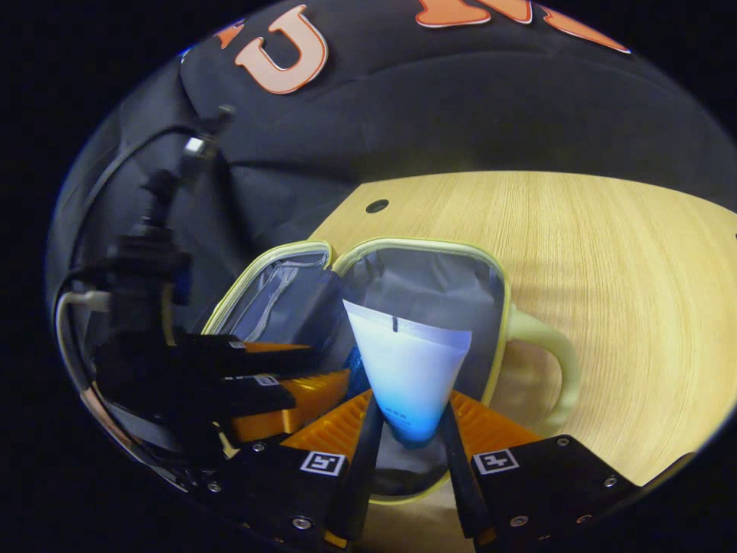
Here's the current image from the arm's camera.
Input: Could you check which is nearer to the camera, the spot at column 538, row 283 or the white-blue tube at column 409, row 369?
Output: the white-blue tube at column 409, row 369
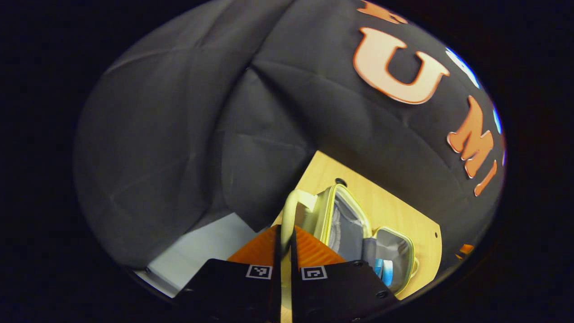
Input: Could you check which is nearer to the camera, the spot at column 277, row 184 or the spot at column 193, row 106?
Output: the spot at column 193, row 106
